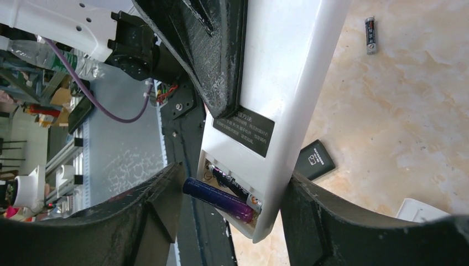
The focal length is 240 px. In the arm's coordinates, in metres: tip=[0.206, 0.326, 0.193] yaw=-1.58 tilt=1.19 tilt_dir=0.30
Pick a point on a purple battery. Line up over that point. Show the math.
Purple battery: at (196, 188)
Going straight down, the gripper lands at: (228, 167)
Offset right in the picture ≈ -0.007 m
Offset up in the picture ≈ -0.012 m
Picture right, in the arm's axes = (cos(yaw), sin(yaw)) = (cos(-1.58), sin(-1.58)) = (-0.009, -1.000)
Picture up, in the arm's axes = (-sin(yaw), cos(yaw)) = (1.000, -0.009)
Move = offset right × picture right + offset up × picture up = -0.007 × (-0.009, -1.000) + (-0.012) × (1.000, -0.009) = (-0.012, 0.007) m
New position = tip + move = (0.206, 0.326) + (-0.012, 0.007) = (0.194, 0.333) m
Length of the move = √((-0.012)² + 0.007²) = 0.014 m
Already lined up (within 0.02 m)? 0.014 < 0.02, so yes
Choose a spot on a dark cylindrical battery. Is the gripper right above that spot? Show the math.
Dark cylindrical battery: at (370, 30)
Going straight down, the gripper lands at: (228, 167)
Offset right in the picture ≈ 0.076 m
Offset up in the picture ≈ 0.163 m
Picture right, in the arm's axes = (cos(yaw), sin(yaw)) = (cos(-1.58), sin(-1.58)) = (-0.009, -1.000)
Picture up, in the arm's axes = (-sin(yaw), cos(yaw)) = (1.000, -0.009)
Move = offset right × picture right + offset up × picture up = 0.076 × (-0.009, -1.000) + 0.163 × (1.000, -0.009) = (0.162, -0.077) m
New position = tip + move = (0.206, 0.326) + (0.162, -0.077) = (0.368, 0.249) m
Length of the move = √(0.162² + (-0.077)²) = 0.179 m
Lined up (within 0.02 m)? 0.179 ≥ 0.02, so no
